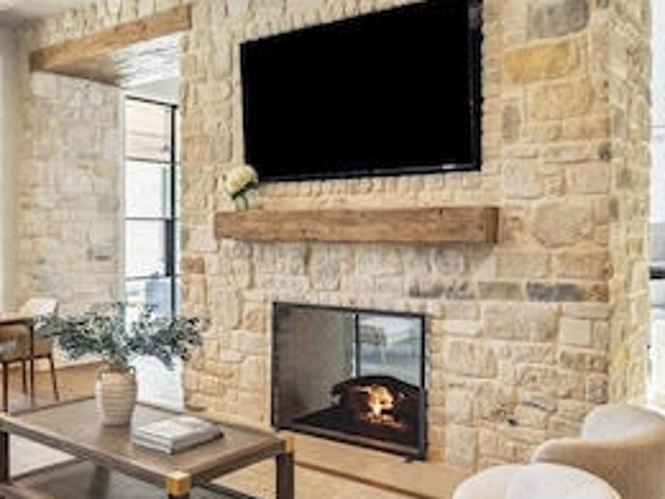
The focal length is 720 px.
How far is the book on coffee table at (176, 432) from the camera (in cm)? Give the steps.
Edge pixels: (137, 445), (215, 424)
True size ≈ 32.9 cm
Apparent size = √((215 − 137)² + (445 − 424)²) = 81 px
Distance from the camera = focal length × true size / apparent size = 720 × 32.9 / 81 = 292.4 cm
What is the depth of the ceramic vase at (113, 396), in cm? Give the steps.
Edge pixels: (116, 366), (116, 427)
True size ≈ 26.7 cm
Apparent size = 427 − 366 = 61 px
Distance from the camera = focal length × true size / apparent size = 720 × 26.7 / 61 = 315.1 cm
